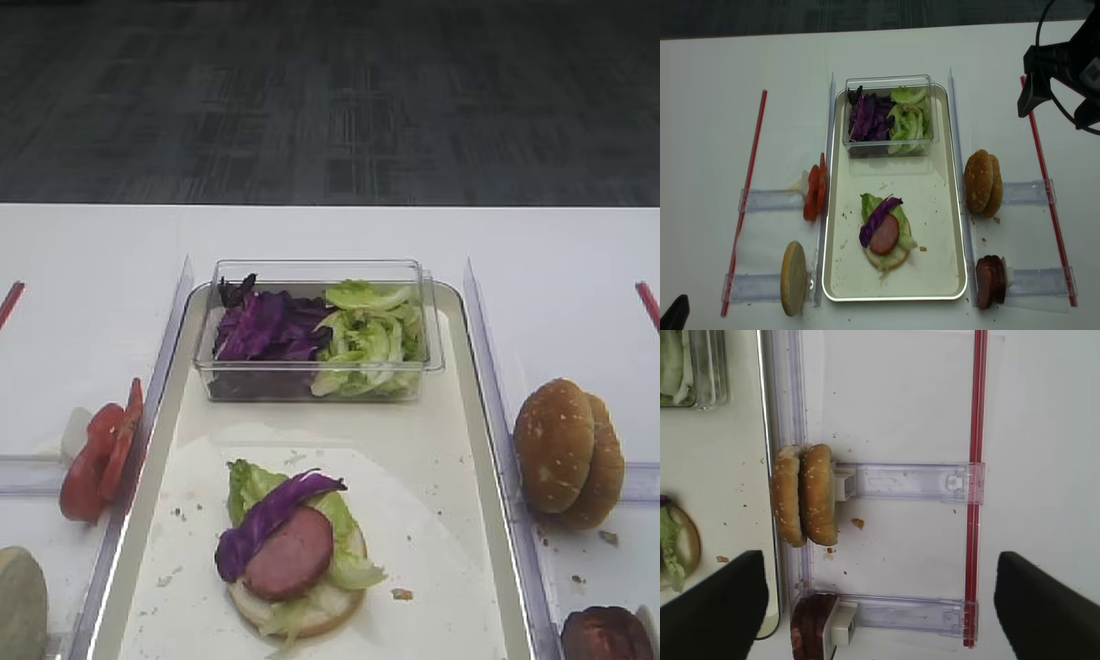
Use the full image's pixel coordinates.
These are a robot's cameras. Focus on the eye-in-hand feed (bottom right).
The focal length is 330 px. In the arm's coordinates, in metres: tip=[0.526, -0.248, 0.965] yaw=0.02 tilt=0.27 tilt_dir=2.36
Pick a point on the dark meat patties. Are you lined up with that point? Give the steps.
Dark meat patties: pixel (813, 628)
Spot straight below the gripper: (920, 480)
Gap right in the picture ≈ -0.087 m
Gap up in the picture ≈ -0.124 m
Picture right, in the arm's axes = (cos(yaw), sin(yaw)) = (cos(0.02), sin(0.02)) = (1.000, 0.020)
Picture up, in the arm's axes = (-sin(yaw), cos(yaw)) = (-0.020, 1.000)
Move = gap right × picture right + gap up × picture up = -0.087 × (1.000, 0.020) + (-0.124) × (-0.020, 1.000) = (-0.085, -0.126) m
New position = tip + move = (0.526, -0.248) + (-0.085, -0.126) = (0.441, -0.374) m
Length of the move = √((-0.085)² + (-0.126)²) = 0.152 m
Lined up (within 0.02 m)? 0.152 ≥ 0.02, so no
